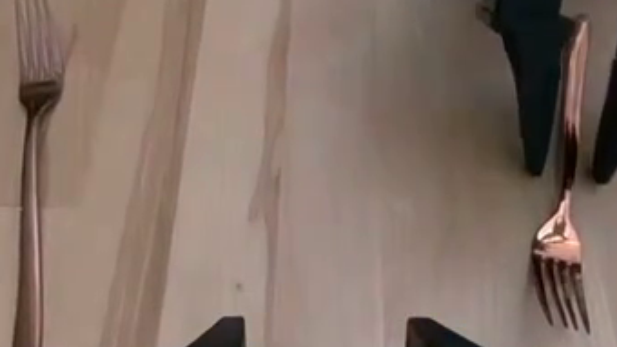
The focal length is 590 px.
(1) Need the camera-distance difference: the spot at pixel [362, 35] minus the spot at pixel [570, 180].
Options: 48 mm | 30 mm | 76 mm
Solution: 48 mm
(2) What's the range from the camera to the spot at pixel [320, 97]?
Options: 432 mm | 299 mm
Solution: 299 mm
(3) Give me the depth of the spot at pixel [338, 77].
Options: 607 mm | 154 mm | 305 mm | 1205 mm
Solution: 305 mm
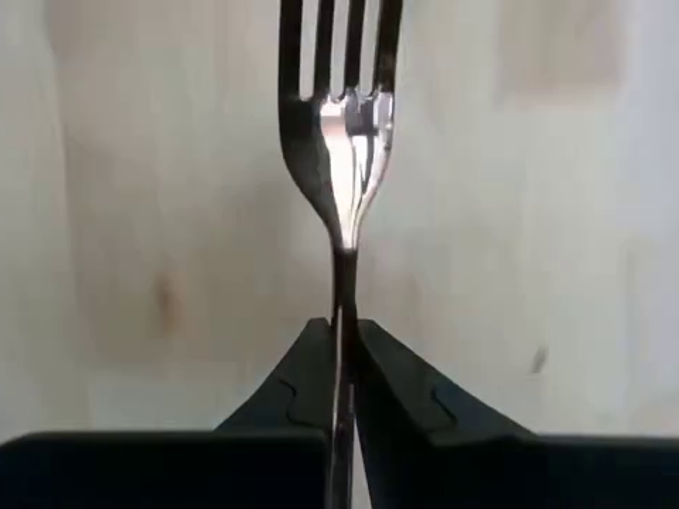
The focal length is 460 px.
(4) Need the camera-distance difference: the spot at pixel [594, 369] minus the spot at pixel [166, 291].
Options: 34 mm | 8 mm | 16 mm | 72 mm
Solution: 34 mm
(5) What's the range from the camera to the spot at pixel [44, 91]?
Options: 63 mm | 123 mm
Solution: 123 mm
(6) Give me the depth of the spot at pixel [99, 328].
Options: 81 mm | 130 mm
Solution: 130 mm
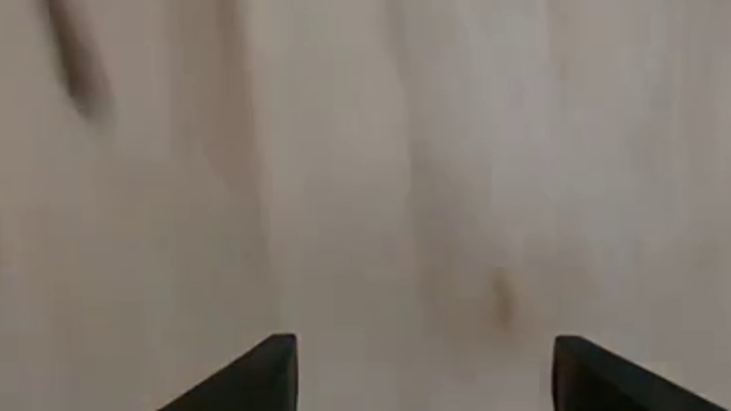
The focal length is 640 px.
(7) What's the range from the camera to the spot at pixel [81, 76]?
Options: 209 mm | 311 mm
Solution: 209 mm
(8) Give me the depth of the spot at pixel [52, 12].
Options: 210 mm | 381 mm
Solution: 210 mm
